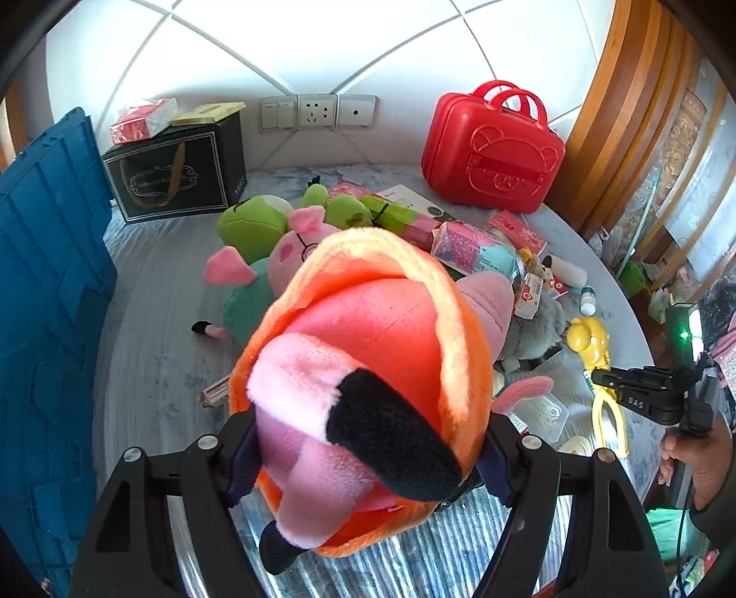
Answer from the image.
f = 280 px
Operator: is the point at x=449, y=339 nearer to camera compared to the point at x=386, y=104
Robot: Yes
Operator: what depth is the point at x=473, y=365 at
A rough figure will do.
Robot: About 8 centimeters
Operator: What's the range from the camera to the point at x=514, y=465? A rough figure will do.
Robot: About 7 centimeters
